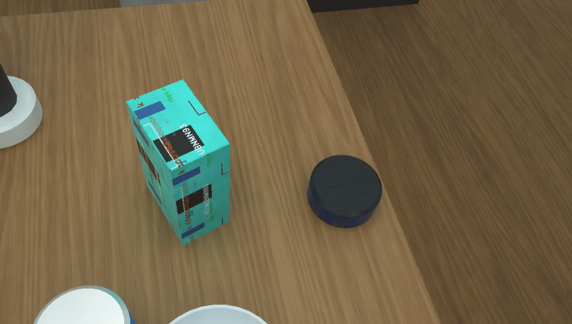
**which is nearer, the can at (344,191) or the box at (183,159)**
The box

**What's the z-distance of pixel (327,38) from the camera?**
171.8 cm

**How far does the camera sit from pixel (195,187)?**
45.9 cm

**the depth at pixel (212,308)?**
46.8 cm

